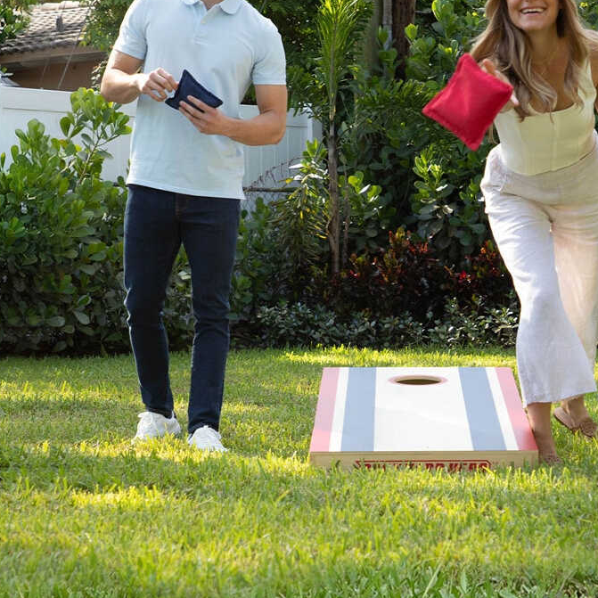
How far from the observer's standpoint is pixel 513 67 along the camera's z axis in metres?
4.13

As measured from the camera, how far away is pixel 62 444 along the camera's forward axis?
14.1 feet

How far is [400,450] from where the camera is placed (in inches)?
153

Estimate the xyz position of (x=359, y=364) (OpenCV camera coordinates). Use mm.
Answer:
(410, 447, 7410)

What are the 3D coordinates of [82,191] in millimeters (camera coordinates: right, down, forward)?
(-1603, -792, 8357)

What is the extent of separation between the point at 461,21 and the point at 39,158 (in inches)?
153

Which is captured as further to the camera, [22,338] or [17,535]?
[22,338]

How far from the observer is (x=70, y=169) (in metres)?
8.53

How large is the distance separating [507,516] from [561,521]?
0.15 meters

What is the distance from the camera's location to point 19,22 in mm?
21765

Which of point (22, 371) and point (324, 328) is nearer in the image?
point (22, 371)

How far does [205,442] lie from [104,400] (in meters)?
1.62

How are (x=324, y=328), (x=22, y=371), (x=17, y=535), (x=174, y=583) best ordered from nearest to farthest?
(x=174, y=583), (x=17, y=535), (x=22, y=371), (x=324, y=328)

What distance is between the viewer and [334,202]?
9.41 metres

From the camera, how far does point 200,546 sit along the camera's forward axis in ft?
8.86

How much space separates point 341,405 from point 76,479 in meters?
1.19

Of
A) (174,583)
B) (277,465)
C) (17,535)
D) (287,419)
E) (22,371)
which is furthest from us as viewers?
(22,371)

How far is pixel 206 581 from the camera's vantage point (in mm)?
2441

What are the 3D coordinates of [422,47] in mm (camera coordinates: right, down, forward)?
(1049, -2111, 9403)

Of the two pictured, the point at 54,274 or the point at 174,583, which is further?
the point at 54,274

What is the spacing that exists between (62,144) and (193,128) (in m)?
4.45

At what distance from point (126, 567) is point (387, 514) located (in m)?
0.80

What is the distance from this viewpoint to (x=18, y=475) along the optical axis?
12.1ft
